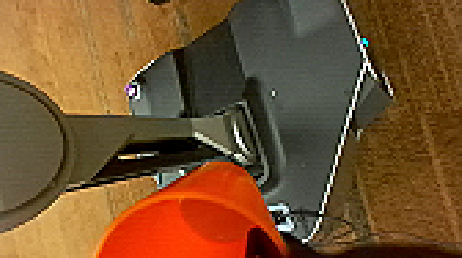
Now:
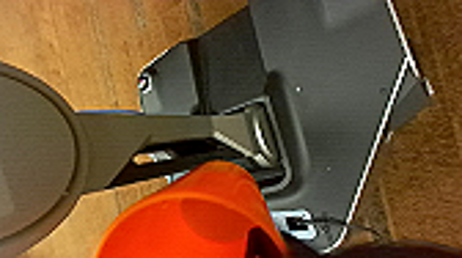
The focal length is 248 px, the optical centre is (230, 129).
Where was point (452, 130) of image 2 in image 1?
[421, 128]
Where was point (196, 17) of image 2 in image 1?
[184, 28]
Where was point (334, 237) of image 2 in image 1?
[309, 226]
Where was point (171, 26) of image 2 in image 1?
[160, 37]
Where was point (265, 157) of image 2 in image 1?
[244, 155]
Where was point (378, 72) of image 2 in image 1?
[341, 76]
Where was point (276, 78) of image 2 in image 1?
[253, 83]
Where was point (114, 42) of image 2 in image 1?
[106, 53]
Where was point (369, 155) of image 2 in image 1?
[336, 151]
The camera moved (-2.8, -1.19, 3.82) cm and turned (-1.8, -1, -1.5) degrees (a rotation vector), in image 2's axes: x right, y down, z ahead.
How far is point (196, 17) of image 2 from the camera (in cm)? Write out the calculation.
In image 1: (184, 28)
Lens distortion: small
Corrected for the turn = (184, 28) rotated by (1.8, 1, 1.5) degrees = (191, 18)
Disparity in x = 191 − 196 = -5 px, too small to triangulate
Estimated depth ≈ 93.9 cm
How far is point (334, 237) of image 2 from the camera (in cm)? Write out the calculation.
In image 1: (309, 226)
Lens distortion: small
Corrected for the turn = (309, 226) rotated by (1.8, 1, 1.5) degrees = (310, 220)
Disparity in x = 310 − 334 = -24 px
Pixels from centre = 310 − 230 = 80 px
Depth = (focal length × move right − pixels from centre × move ahead) / disparity = (248 × (-2.8) − 80 × 3.82) / (-24) = (-694.4 − 305.6) / (-24) = -1000 / (-24) = 41.7 cm
